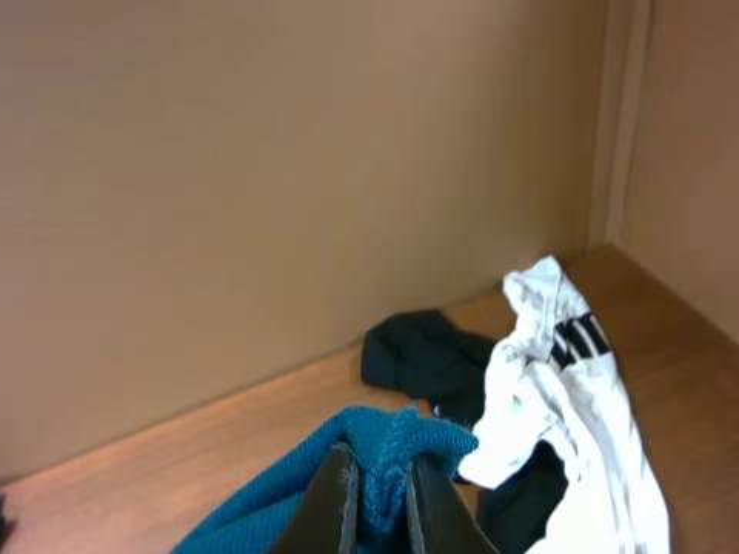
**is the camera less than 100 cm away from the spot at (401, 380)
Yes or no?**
Yes

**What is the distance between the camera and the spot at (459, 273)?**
82.5 cm

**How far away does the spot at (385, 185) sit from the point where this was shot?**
68.8 cm

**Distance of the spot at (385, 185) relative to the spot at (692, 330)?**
49.1 cm

